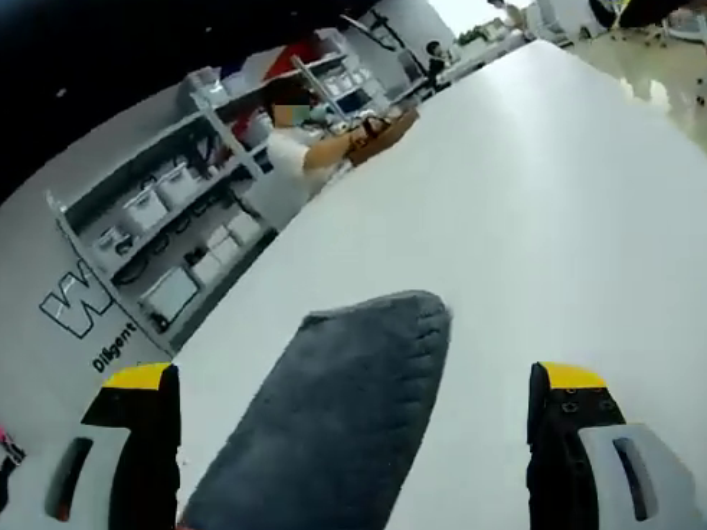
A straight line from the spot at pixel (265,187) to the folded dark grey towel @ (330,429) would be 171cm long.
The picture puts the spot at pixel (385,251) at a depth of 44cm.
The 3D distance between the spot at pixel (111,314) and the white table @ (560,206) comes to 274cm.
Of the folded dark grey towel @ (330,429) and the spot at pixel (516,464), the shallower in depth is the spot at pixel (516,464).
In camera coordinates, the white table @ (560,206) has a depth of 24cm.
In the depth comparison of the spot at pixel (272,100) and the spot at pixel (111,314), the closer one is the spot at pixel (272,100).
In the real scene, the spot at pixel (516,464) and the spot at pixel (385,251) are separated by 35cm, point to point.
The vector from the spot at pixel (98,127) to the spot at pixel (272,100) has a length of 214cm.
